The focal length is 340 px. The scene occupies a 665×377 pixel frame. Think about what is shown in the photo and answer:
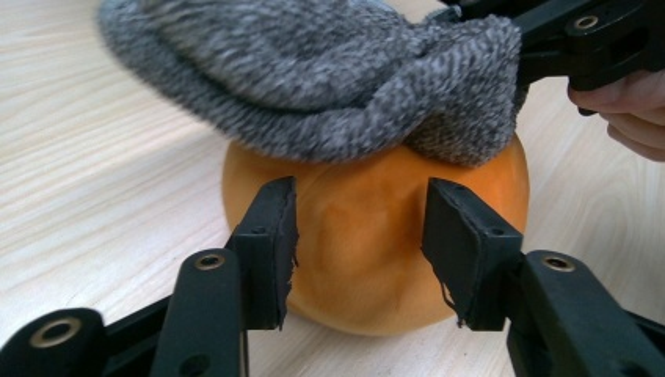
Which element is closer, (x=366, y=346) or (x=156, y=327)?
(x=156, y=327)

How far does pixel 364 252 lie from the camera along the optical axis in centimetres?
11.7

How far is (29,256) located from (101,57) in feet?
0.501

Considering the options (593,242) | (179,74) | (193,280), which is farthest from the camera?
(593,242)

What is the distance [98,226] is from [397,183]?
0.476ft

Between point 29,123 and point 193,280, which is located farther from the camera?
point 29,123

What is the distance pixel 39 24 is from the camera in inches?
9.59

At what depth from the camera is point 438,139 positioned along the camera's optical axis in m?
0.118

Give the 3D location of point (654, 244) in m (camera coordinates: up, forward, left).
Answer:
(-0.040, 0.245, -0.233)

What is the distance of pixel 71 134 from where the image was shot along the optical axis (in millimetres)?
191

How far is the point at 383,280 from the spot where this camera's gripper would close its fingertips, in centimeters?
2.5

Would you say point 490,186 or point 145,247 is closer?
point 490,186

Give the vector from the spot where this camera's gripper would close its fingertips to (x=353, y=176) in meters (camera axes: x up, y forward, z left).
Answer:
(0.012, 0.010, 0.002)

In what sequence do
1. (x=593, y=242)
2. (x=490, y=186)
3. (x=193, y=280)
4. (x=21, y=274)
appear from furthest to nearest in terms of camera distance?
(x=593, y=242)
(x=21, y=274)
(x=490, y=186)
(x=193, y=280)

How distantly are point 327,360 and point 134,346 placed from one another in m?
0.105

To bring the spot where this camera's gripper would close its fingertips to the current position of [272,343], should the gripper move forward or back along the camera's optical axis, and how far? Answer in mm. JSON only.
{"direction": "forward", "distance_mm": 36}

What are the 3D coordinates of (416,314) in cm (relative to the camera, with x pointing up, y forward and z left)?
(-4.6, 12.4, -3.1)

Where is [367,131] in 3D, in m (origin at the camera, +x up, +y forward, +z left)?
(0.017, 0.099, -0.010)

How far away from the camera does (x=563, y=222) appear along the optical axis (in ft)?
0.780

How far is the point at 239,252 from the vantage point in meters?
0.074

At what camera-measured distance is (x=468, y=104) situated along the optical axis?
10.3cm

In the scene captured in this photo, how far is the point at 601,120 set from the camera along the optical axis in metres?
0.341

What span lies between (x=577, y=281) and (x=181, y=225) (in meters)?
0.165

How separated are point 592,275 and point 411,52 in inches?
2.86

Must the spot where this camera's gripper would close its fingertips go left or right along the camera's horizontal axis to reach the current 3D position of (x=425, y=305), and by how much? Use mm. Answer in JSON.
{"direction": "right", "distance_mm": 24}

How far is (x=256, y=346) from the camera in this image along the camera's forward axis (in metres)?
0.147
